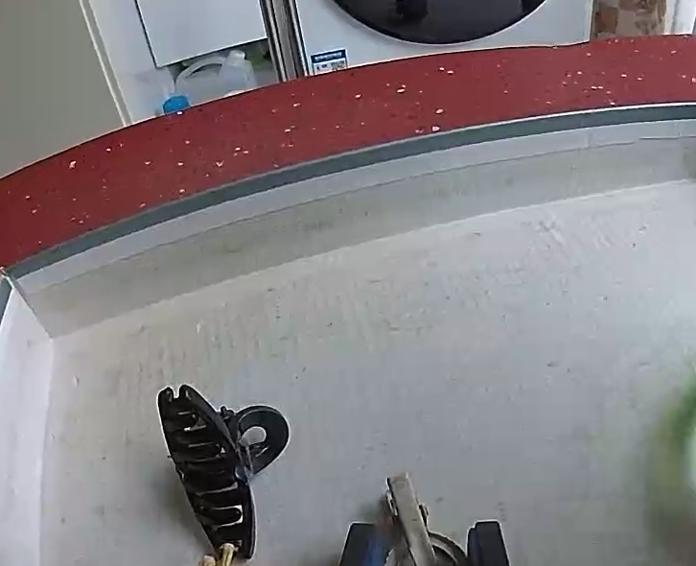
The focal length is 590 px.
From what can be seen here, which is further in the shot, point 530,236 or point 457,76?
point 457,76

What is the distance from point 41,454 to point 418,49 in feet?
3.572

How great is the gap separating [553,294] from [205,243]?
111 mm

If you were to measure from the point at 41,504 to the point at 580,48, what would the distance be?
1.116 feet

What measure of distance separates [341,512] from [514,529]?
42mm

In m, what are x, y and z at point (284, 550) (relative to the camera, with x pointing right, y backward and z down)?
(-0.017, -0.130, 0.063)

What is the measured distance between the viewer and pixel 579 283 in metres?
0.175

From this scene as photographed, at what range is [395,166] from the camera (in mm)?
187

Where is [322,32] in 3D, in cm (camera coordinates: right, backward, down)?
(-5.8, -104.2, -47.2)

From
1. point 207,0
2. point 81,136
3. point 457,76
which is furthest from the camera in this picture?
point 207,0

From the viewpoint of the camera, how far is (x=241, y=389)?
166 millimetres

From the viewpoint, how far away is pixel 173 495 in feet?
0.481

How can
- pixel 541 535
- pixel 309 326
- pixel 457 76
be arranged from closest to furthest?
pixel 541 535 < pixel 309 326 < pixel 457 76

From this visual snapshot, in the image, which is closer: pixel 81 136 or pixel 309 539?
pixel 309 539

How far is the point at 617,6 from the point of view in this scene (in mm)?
1101

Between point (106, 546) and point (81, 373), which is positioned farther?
point (81, 373)

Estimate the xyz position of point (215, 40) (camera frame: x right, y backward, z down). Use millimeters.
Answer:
(-263, -1061, -472)

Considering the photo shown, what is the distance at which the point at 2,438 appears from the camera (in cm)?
14.9

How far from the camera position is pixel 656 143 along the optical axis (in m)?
0.195

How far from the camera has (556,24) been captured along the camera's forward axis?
1078 mm

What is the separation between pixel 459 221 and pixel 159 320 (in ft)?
0.351

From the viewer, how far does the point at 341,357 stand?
0.168 meters
